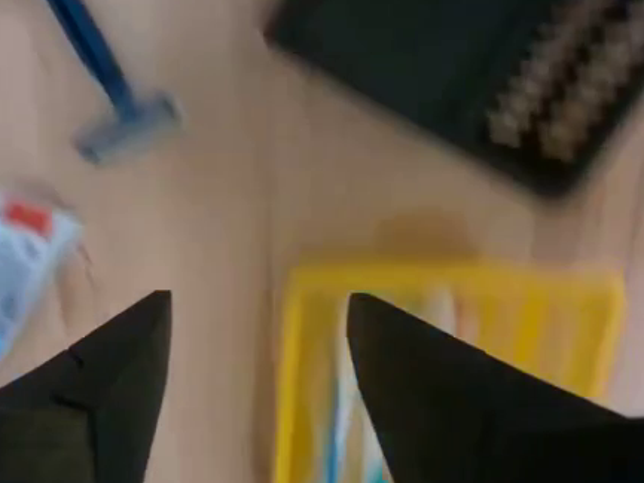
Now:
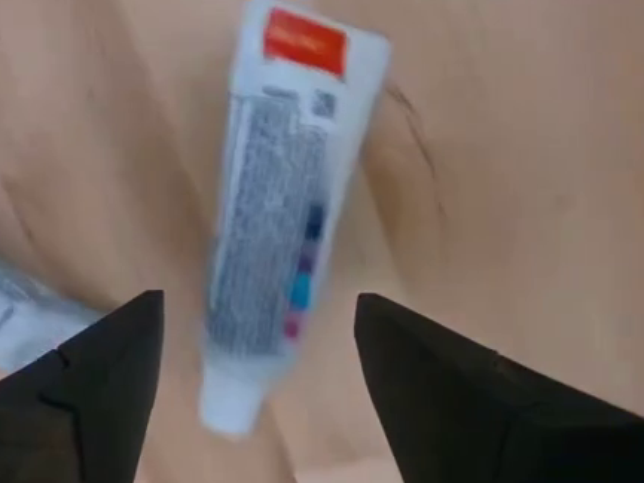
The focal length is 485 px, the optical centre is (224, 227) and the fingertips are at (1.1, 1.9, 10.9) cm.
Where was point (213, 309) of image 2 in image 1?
out of view
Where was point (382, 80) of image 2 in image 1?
[76, 242]
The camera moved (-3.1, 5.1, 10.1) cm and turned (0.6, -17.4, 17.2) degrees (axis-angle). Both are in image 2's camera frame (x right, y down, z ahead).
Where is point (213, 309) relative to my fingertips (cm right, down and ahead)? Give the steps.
In image 1: out of view, so can't triangulate
Estimated depth ≈ 11.1 cm
Right of the camera = (x - centre x) * depth / focal length = (213 - 224) * 11.1 / 485 = -0.3 cm
Down from the camera = (y - centre y) * depth / focal length = (309 - 227) * 11.1 / 485 = 1.9 cm
Offset = (right, down, depth) - fingertips = (-0.3, 1.9, 11.1) - (1.1, 1.9, 10.9) = (-1.4, 0.0, 0.2) cm
Would the fingertips close on that exact spot? yes
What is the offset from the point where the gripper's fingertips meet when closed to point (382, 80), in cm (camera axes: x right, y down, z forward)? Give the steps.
In image 1: (76, 242)
Lens distortion: small
Without the rotation = (76, 242) rotated by (-0.6, 17.4, -17.2) degrees = (237, 266)
Parallax in y = 266 - 80 = 186 px
Pixels from centre = 266 - 227 = 39 px
Depth = (focal length * move down - pixels from centre * move ahead) / parallax = (485 * 5.1 - 39 * 10.1) / 186 = (2473.5 - 393.9) / 186 = 2079.6 / 186 = 11.2 cm
Right of the camera = (x - centre x) * depth / focal length = (382 - 224) * 11.2 / 485 = 3.6 cm
Down from the camera = (y - centre y) * depth / focal length = (80 - 227) * 11.2 / 485 = -3.4 cm
Offset = (right, down, depth) - fingertips = (3.6, -3.4, 11.2) - (1.1, 1.9, 10.9) = (2.5, -5.3, 0.3) cm
Would the fingertips close on that exact spot? no
